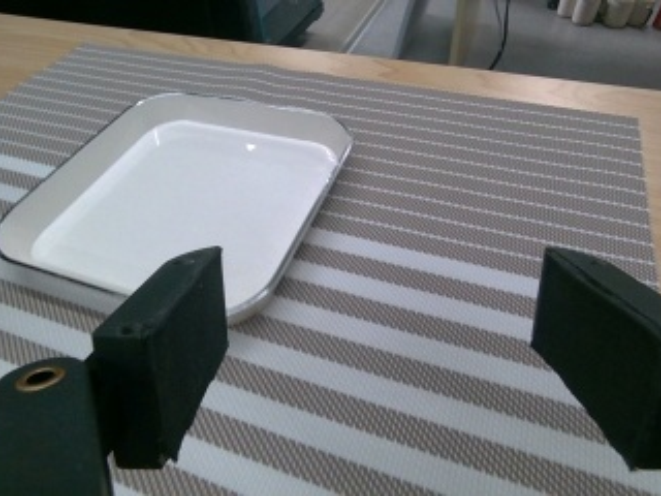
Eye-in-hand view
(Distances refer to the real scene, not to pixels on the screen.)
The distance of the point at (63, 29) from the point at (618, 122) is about 48.0 cm.
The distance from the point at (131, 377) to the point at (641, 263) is 22.2 cm.
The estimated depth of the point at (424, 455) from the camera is 15.7 cm.
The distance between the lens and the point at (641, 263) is 20.4 cm.
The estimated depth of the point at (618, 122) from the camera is 27.6 cm.
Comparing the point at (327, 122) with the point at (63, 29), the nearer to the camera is the point at (327, 122).
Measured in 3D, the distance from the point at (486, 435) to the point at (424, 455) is 2.4 cm.
